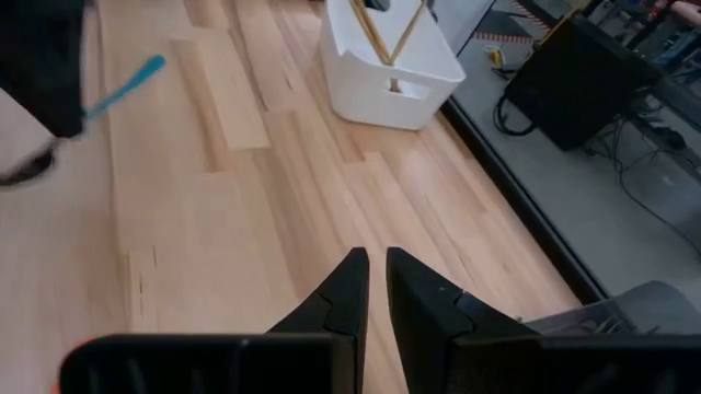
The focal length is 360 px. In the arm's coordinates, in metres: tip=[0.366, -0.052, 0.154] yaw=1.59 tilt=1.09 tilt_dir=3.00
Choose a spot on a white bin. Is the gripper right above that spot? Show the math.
White bin: at (346, 64)
Where the gripper would land: (289, 385)
Gap right in the picture ~ 0.014 m
Gap up in the picture ~ 0.286 m
Picture right, in the arm's axes = (cos(yaw), sin(yaw)) = (cos(1.59), sin(1.59)) = (-0.019, 1.000)
Picture up, in the arm's axes = (-sin(yaw), cos(yaw)) = (-1.000, -0.019)
Move = gap right * picture right + gap up * picture up = 0.014 * (-0.019, 1.000) + 0.286 * (-1.000, -0.019) = (-0.286, 0.009) m
New position = tip + move = (0.366, -0.052) + (-0.286, 0.009) = (0.080, -0.043) m
Length of the move = sqrt((-0.286)**2 + 0.009**2) = 0.286 m
Lined up (within 0.02 m)? 0.286 >= 0.02, so no
